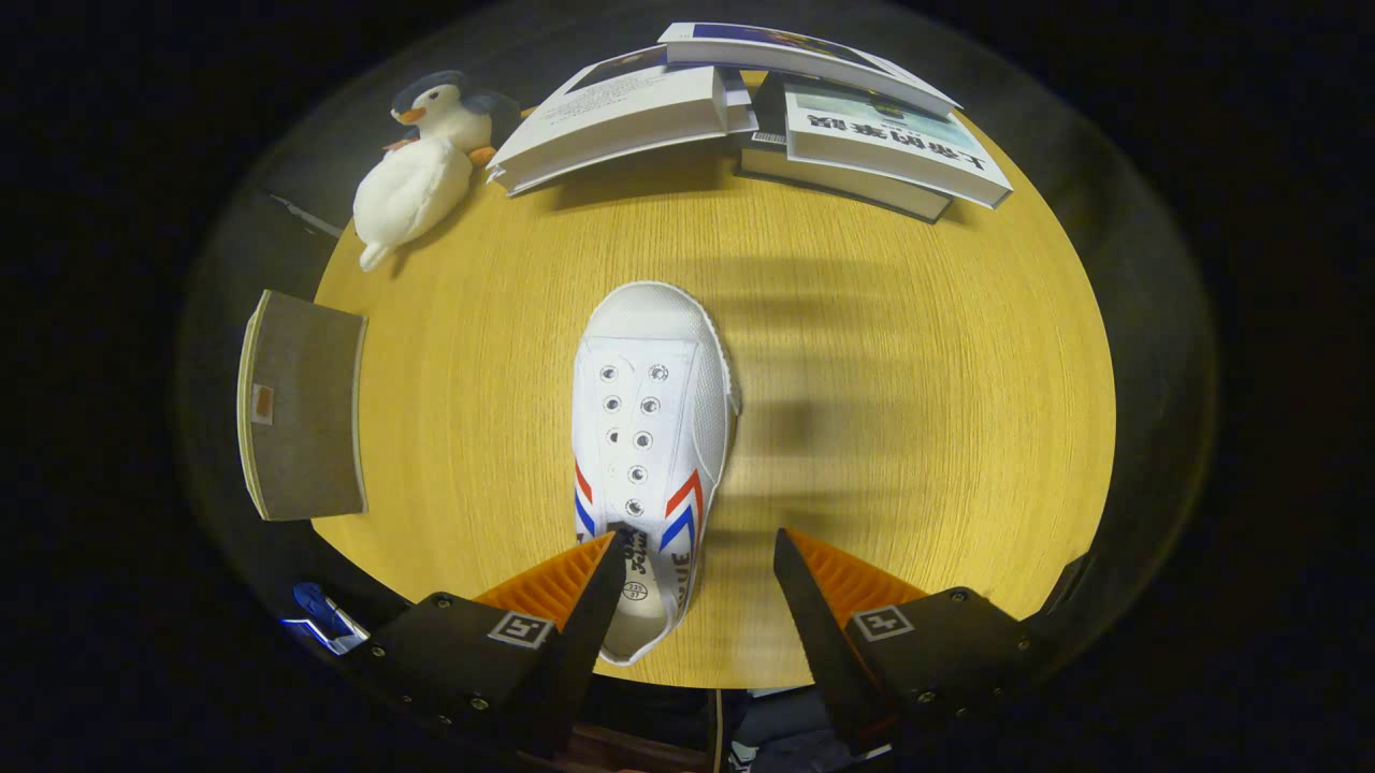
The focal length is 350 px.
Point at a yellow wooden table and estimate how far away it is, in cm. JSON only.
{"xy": [914, 431], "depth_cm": 19.4}
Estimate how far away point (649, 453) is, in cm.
16.5
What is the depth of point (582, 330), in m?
0.23
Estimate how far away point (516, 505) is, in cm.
23.0
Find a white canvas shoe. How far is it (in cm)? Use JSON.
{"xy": [649, 431], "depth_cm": 16.6}
